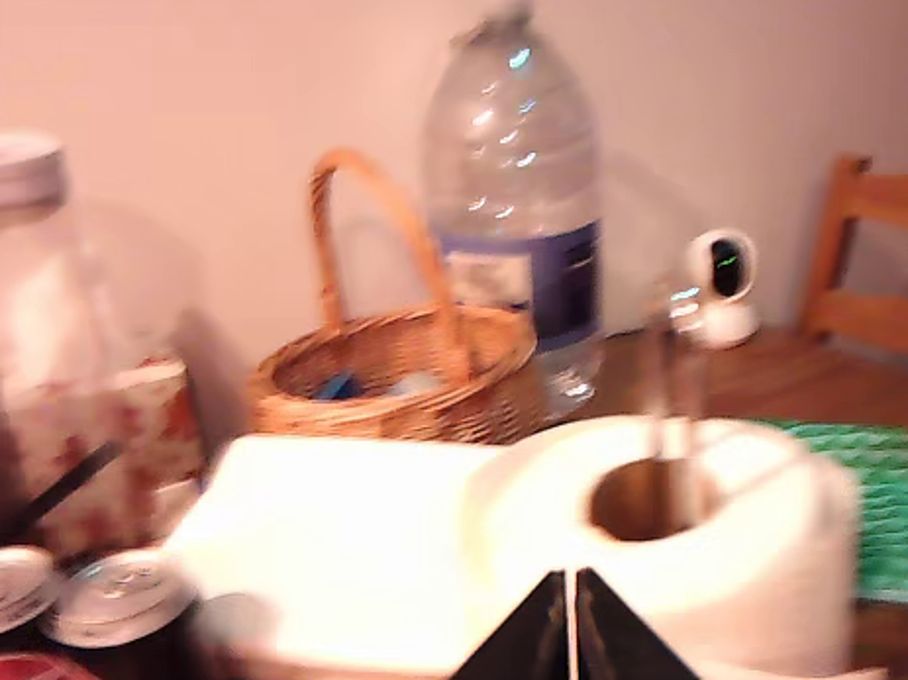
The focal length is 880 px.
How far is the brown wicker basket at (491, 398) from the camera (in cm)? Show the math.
True size: about 15.0 cm
Opposite edges: (394, 437), (405, 198)
Size in the image = sqrt((405 - 394)^2 + (437 - 198)^2) = 239 px
Distance from the camera = focal length * true size / size in the image = 880 * 15.0 / 239 = 55.2 cm
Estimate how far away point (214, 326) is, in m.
0.728
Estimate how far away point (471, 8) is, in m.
0.748
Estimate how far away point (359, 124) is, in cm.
73.2
